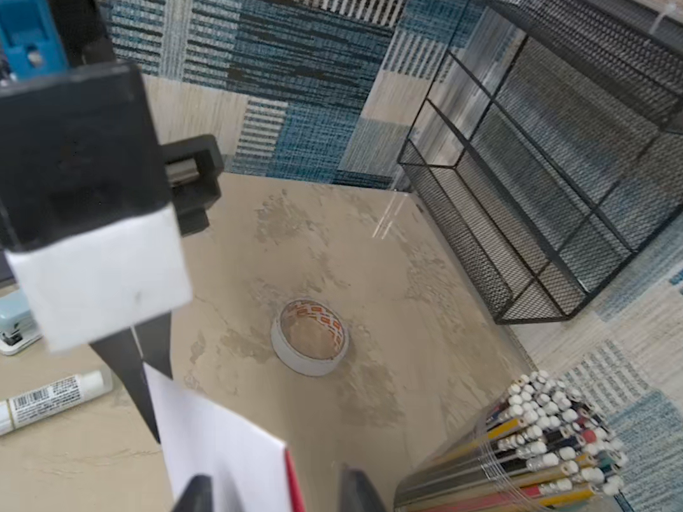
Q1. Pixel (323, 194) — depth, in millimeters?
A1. Estimated at 759 millimeters.

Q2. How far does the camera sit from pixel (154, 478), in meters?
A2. Looks like 0.351 meters.

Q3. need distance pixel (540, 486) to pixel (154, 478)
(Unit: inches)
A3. The distance is about 11.7 inches.

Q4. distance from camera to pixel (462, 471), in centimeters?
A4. It's 35.6 centimeters away.

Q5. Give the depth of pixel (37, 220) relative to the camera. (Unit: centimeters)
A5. The depth is 6.7 centimeters.

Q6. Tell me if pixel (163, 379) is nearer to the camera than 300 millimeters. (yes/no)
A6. yes

